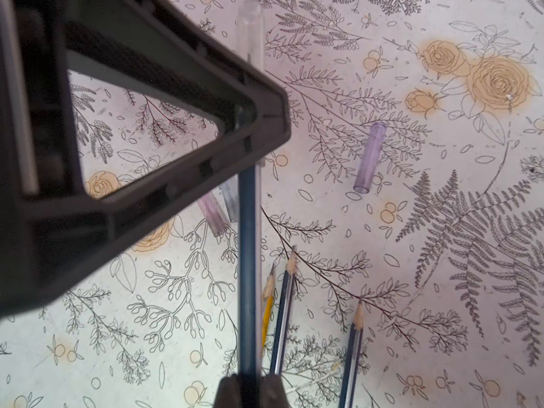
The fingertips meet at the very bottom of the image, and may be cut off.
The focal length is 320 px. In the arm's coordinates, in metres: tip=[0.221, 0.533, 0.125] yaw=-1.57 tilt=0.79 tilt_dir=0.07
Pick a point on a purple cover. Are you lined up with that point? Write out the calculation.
Purple cover: at (369, 157)
Spot straight below the gripper: (262, 364)
Error right in the picture ~ 0.072 m
Error up in the picture ~ 0.120 m
Picture right, in the arm's axes = (cos(yaw), sin(yaw)) = (cos(-1.57), sin(-1.57)) = (0.001, -1.000)
Picture up, in the arm's axes = (-sin(yaw), cos(yaw)) = (1.000, 0.001)
Move = error right * picture right + error up * picture up = 0.072 * (0.001, -1.000) + 0.120 * (1.000, 0.001) = (0.120, -0.072) m
Goal = tip + move = (0.221, 0.533) + (0.120, -0.072) = (0.341, 0.461) m
Length of the move = sqrt(0.120**2 + (-0.072)**2) = 0.140 m
Lined up (within 0.02 m)? 0.140 >= 0.02, so no
